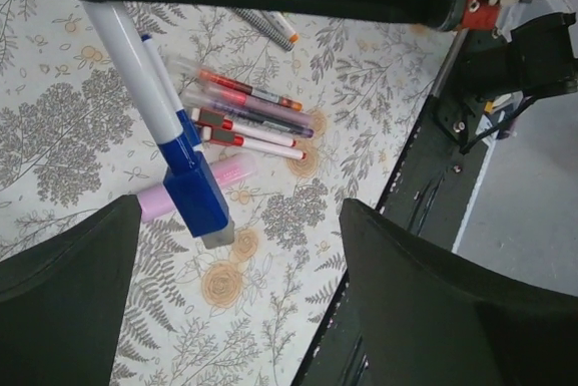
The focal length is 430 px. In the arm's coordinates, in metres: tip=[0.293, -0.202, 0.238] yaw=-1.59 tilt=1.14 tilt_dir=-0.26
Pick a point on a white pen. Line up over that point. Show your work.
White pen: pixel (275, 22)
Spot straight below the gripper: (112, 224)
Error right in the image ≈ 0.144 m
Error up in the image ≈ 0.205 m
Image right, in the arm's axes = (cos(yaw), sin(yaw)) = (cos(-1.59), sin(-1.59)) = (-0.019, -1.000)
Image up, in the arm's axes = (-sin(yaw), cos(yaw)) = (1.000, -0.019)
Move = error right · image right + error up · image up = 0.144 · (-0.019, -1.000) + 0.205 · (1.000, -0.019) = (0.202, -0.148) m
Goal = tip + move = (0.293, -0.202) + (0.202, -0.148) = (0.495, -0.350) m
Distance to move = √(0.202² + (-0.148)²) = 0.250 m
Lined up before moving (within 0.02 m)? 0.250 ≥ 0.02, so no
